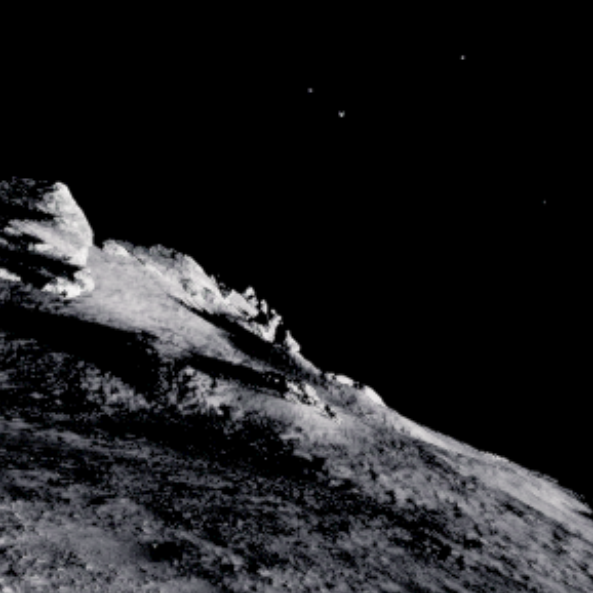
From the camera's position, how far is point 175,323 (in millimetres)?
72640

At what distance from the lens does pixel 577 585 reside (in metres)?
15.6

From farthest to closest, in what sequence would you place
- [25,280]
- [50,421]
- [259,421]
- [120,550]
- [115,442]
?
[25,280] > [259,421] > [50,421] > [115,442] > [120,550]

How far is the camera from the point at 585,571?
19.4 meters

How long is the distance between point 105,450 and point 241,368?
102 ft

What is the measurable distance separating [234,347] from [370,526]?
62416mm

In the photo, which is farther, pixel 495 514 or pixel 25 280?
pixel 25 280

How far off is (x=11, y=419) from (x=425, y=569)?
13.2 m

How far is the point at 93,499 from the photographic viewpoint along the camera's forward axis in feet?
32.6

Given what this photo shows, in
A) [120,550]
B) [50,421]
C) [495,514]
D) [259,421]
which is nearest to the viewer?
[120,550]

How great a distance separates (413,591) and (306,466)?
18.0 m

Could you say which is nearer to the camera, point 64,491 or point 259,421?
point 64,491

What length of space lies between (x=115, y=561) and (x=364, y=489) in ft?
62.8

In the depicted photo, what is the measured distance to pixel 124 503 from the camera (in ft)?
33.7

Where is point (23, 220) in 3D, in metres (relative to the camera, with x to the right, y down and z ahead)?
(-26.98, -6.57, 75.51)

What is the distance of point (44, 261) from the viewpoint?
216 feet

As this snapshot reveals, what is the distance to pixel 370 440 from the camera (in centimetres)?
4237

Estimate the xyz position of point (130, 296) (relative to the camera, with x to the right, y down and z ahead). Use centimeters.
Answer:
(-1628, 90, 7202)

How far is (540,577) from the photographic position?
15.0m

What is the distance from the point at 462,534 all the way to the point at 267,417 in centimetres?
1999

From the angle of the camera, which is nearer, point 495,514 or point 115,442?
point 115,442

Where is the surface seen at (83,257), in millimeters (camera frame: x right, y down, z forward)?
(-21717, -3040, 76176)

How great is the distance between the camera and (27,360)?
34.1 m
